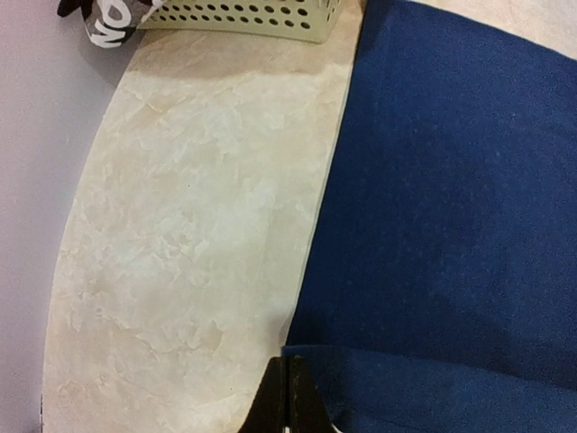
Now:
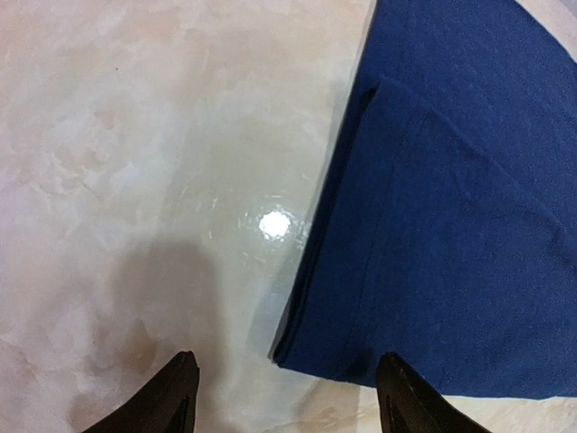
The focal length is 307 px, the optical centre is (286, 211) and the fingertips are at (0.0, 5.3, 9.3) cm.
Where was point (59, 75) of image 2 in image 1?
[156, 191]
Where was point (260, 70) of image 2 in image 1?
[267, 175]
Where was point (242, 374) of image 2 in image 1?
[265, 349]
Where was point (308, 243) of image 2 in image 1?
[302, 275]
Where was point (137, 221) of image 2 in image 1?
[210, 270]
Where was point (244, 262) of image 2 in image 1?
[267, 287]
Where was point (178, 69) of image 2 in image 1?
[222, 182]
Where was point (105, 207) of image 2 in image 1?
[193, 263]
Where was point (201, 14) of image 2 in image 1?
[230, 141]
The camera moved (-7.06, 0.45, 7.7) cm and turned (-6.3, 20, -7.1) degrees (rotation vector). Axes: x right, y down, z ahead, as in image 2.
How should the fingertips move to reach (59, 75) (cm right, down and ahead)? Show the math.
Same point in image 1: (156, 191)
Lens distortion: too large to triangulate
Depth ≈ 10.3 cm
Right of the camera ≈ -10.3 cm
Down from the camera ≈ -6.2 cm
Offset = (right, down, depth) - fingertips = (-10.3, -6.2, 10.3) - (0.0, 5.3, 9.3) = (-10.3, -11.5, 1.0) cm
Would the fingertips close on that exact spot? no
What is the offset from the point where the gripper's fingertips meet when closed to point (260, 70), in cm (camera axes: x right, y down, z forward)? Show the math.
Same point in image 1: (267, 175)
Lens distortion: small
Corrected for the turn = (267, 175) rotated by (6.3, -20, 7.1) degrees = (158, 126)
Parallax in x = 158 - 260 = -102 px
Pixels from centre = 158 - 286 = -128 px
Depth = (focal length × move right - pixels from centre × move ahead) / parallax = (307 × (-7.06) - (-128) × 7.7) / (-102) = (-2167.42 - (-985.6)) / (-102) = -1181.82 / (-102) = 11.6 cm
Right of the camera ≈ -1.1 cm
Down from the camera ≈ -5.7 cm
Offset = (right, down, depth) - fingertips = (-1.1, -5.7, 11.6) - (0.0, 5.3, 9.3) = (-1.1, -11.0, 2.3) cm
Would the fingertips close on that exact spot? no
